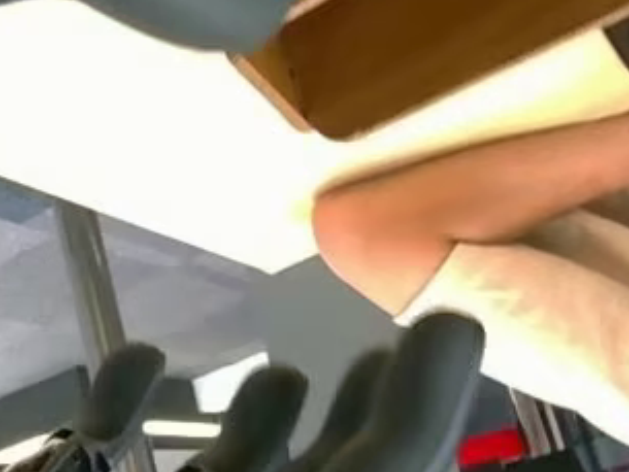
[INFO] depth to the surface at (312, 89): 21.5 cm
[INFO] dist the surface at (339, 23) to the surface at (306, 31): 0.9 cm
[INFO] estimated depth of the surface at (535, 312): 53.0 cm
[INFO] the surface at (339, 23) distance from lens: 21.6 cm
